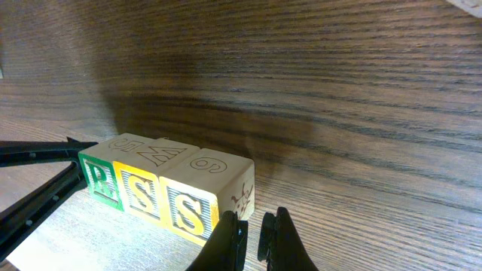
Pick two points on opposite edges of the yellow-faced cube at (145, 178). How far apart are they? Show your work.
Real size ≈ 4.1 cm
Opposite edges: (131, 213), (163, 139)
Apparent size = √((163 − 131)² + (213 − 139)²) = 81 px
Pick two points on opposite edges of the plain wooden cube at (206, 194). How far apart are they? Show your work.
Real size ≈ 4.4 cm
Opposite edges: (167, 217), (254, 167)
Apparent size = √((254 − 167)² + (217 − 167)²) = 100 px
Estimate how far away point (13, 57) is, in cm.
19.2
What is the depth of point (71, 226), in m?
0.267
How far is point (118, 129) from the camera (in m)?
0.156
